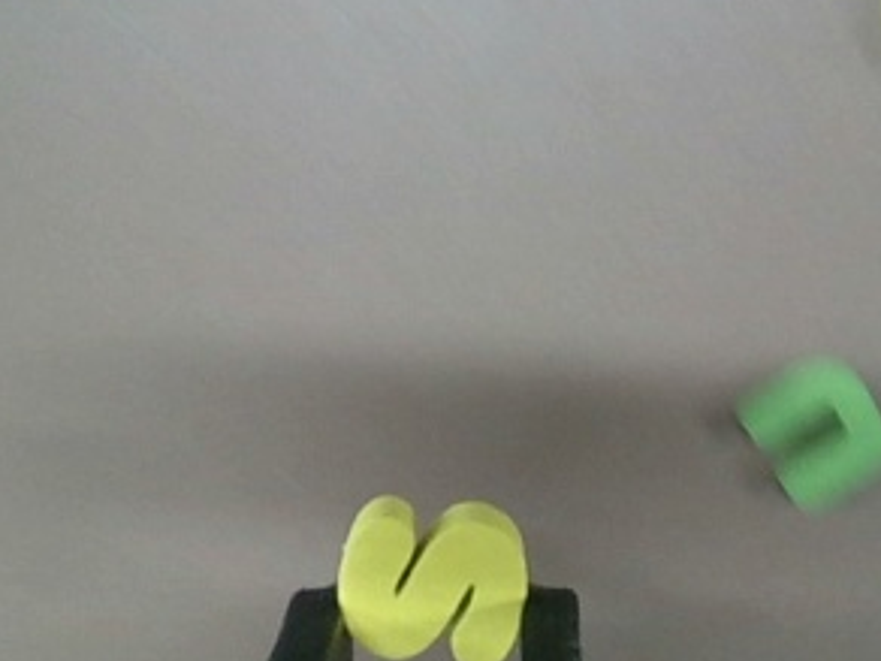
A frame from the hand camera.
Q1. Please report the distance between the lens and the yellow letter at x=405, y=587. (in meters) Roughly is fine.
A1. I'd say 0.15 m.

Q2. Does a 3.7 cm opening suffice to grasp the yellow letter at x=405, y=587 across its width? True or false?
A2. True

